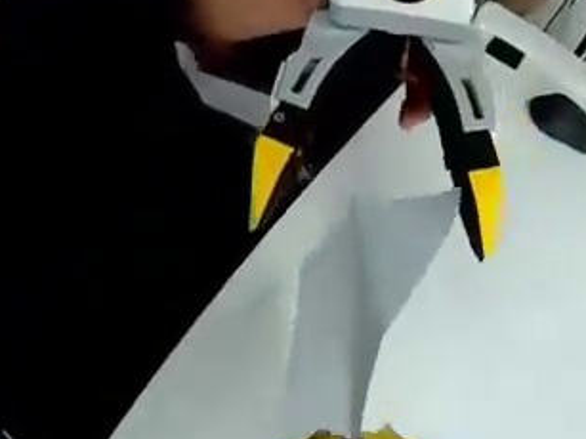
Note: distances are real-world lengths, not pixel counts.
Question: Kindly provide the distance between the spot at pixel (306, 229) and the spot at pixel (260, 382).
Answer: 13 cm.

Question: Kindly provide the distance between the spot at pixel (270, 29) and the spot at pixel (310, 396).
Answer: 30 cm.

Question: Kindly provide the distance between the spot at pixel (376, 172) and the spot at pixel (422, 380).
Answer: 19 cm.

